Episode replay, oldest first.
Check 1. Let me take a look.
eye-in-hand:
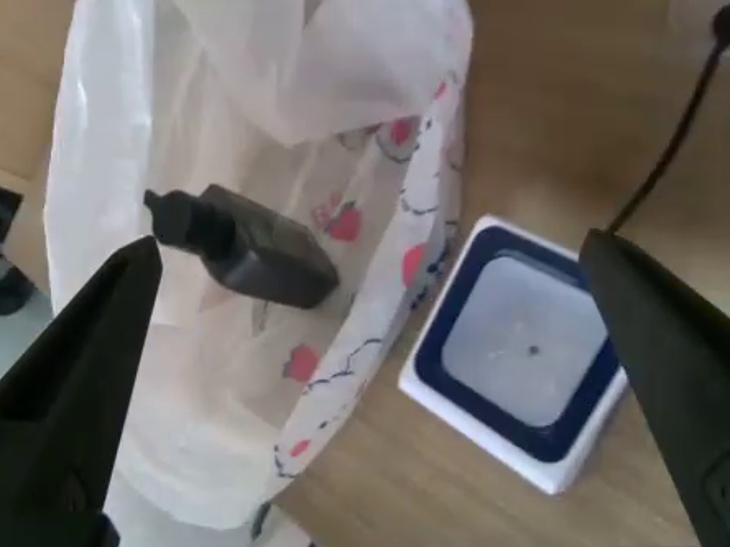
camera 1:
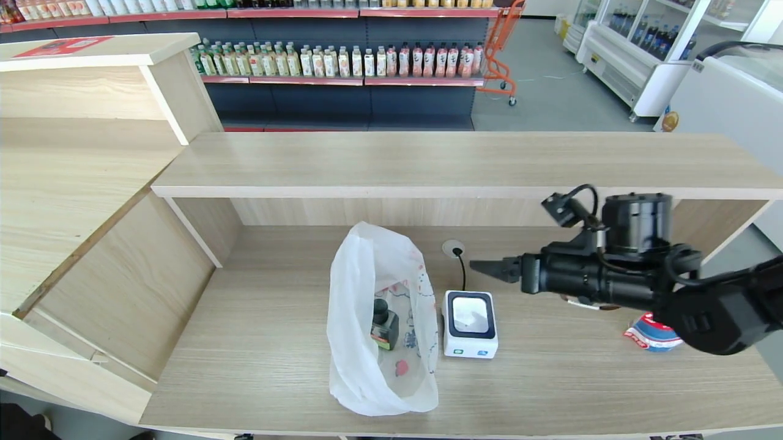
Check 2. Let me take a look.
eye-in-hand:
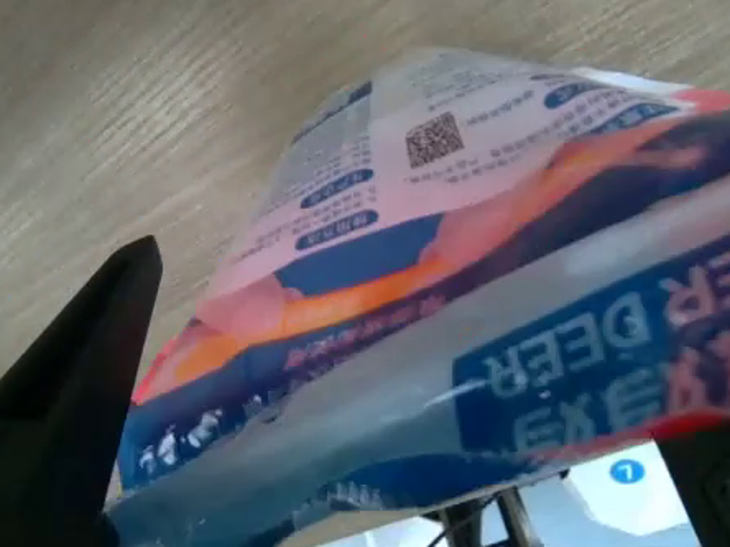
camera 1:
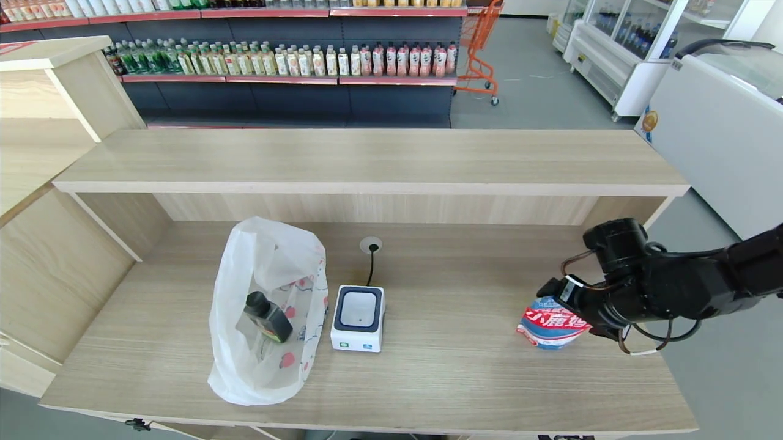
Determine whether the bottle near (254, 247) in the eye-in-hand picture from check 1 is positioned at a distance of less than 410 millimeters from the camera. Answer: Yes
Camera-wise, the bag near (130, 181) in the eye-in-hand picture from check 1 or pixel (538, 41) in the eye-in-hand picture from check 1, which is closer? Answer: The bag near (130, 181) in the eye-in-hand picture from check 1
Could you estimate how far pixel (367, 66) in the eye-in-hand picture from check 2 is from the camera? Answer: Around 218 millimeters
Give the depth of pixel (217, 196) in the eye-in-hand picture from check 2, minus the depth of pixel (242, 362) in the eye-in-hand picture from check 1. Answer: -146 millimeters
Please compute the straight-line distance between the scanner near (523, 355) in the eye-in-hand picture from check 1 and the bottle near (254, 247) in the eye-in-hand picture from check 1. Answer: Around 157 millimeters
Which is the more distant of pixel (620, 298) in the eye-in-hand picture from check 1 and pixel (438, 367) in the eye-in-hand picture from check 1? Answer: Pixel (438, 367) in the eye-in-hand picture from check 1
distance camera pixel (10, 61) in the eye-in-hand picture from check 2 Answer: Around 244 millimeters
